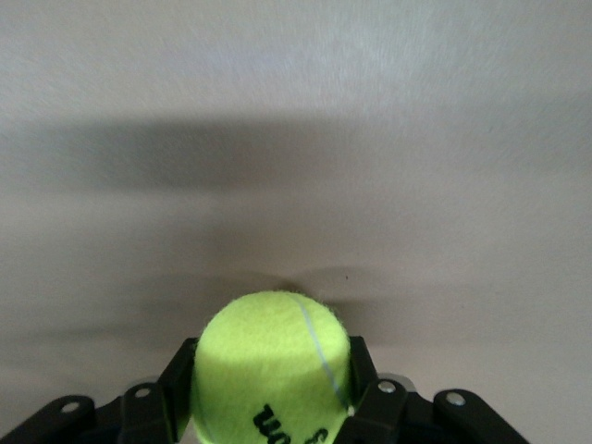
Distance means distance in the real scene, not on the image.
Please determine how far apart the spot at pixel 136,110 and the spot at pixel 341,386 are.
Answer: Just about 136 mm.
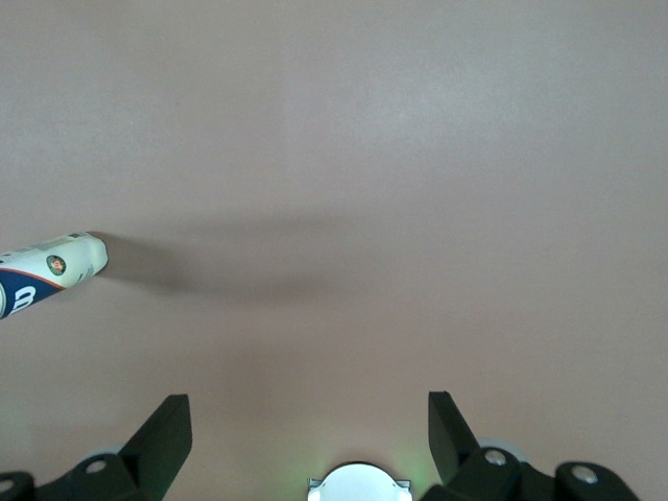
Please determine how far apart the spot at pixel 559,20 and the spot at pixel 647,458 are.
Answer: Just about 717 mm.
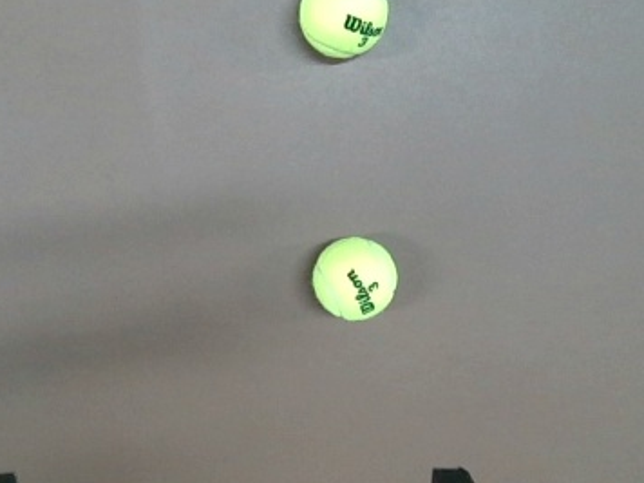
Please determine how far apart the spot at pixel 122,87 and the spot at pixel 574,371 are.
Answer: Just about 467 mm.
